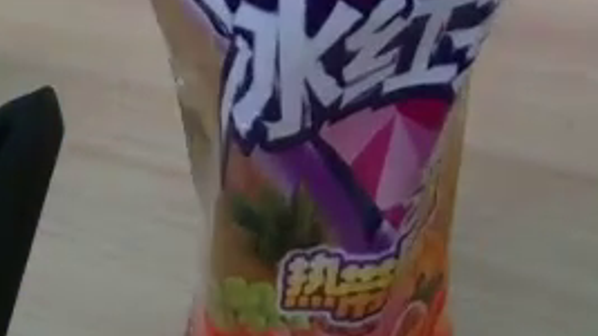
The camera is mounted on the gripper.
Prompt: Checking: how far is the bottle at (334, 140) from my camera right now in cm? Leave out the unit.
Response: 11

Prompt: What is the distance between the camera and the point at (294, 50) in cm? Leave out the unit.
Response: 10

Prompt: Estimate depth: the point at (274, 81). In cm, please. Leave out the unit.
Response: 10

Prompt: Assess if the point at (435, 164) is at a larger distance from the camera than the point at (278, 5). (yes/no)
Response: Yes

Prompt: Can you tell how far the point at (260, 247) is from the camera in cm? Leave out the unit.
Response: 13

Prompt: I'd like the distance from the camera to the point at (359, 126). In cm, please. Leave out the unit.
Response: 11

Prompt: Let me know whether the point at (187, 269) is farther from the camera than 15 cm. (yes/no)
Response: Yes

